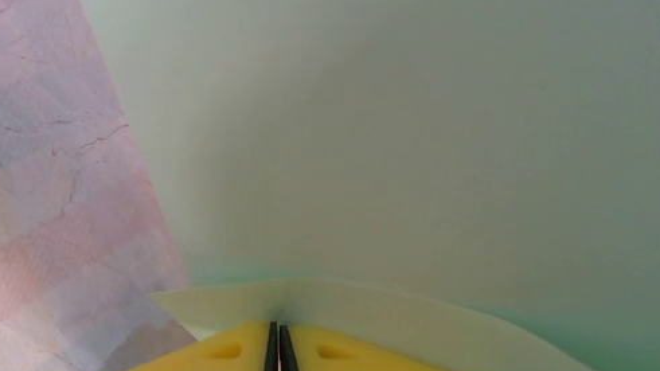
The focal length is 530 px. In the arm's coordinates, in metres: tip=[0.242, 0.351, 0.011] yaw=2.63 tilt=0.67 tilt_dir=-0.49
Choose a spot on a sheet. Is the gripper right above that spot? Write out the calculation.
Sheet: pixel (455, 27)
Spot straight below the gripper: (286, 343)
Gap right in the image ≈ 0.023 m
Gap up in the image ≈ 0.060 m
Image right, in the arm's axes = (cos(yaw), sin(yaw)) = (cos(2.63), sin(2.63)) = (-0.872, 0.490)
Image up, in the arm's axes = (-sin(yaw), cos(yaw)) = (-0.490, -0.872)
Move = gap right × image right + gap up × image up = 0.023 × (-0.872, 0.490) + 0.060 × (-0.490, -0.872) = (-0.049, -0.041) m
Target = tip + move = (0.242, 0.351) + (-0.049, -0.041) = (0.193, 0.310) m
Length of the move = √((-0.049)² + (-0.041)²) = 0.064 m
Lined up (within 0.02 m)? 0.064 ≥ 0.02, so no
